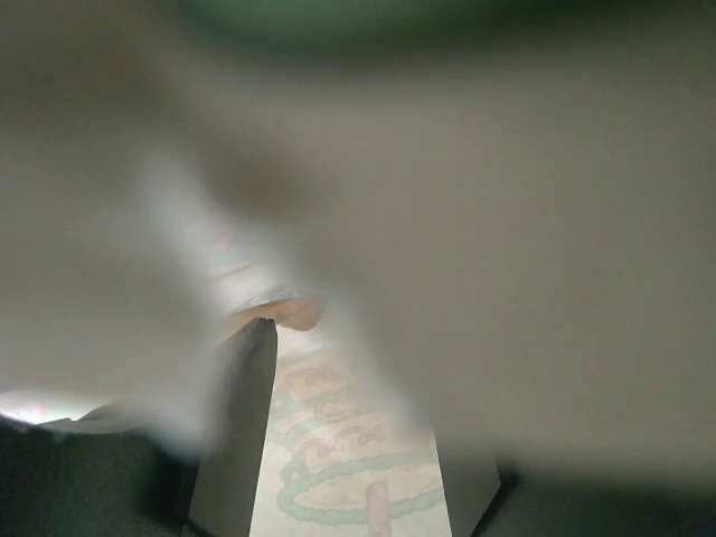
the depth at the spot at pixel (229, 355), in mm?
107 mm.
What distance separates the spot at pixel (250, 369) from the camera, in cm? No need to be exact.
11 cm.
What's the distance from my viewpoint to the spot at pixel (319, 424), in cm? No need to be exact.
22 cm.
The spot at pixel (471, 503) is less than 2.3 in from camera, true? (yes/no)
No.
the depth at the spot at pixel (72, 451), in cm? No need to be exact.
5 cm.
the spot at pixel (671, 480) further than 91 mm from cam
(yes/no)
No.
